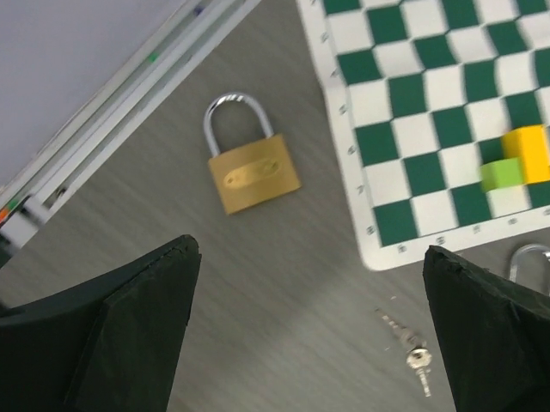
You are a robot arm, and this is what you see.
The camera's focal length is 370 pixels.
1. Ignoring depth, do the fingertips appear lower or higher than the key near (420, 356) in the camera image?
Higher
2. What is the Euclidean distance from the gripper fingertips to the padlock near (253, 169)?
About 17.8 centimeters
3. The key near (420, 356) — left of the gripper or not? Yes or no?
No
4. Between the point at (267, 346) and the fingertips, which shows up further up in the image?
The fingertips
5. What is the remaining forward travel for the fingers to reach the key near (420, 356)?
About 2.8 centimeters
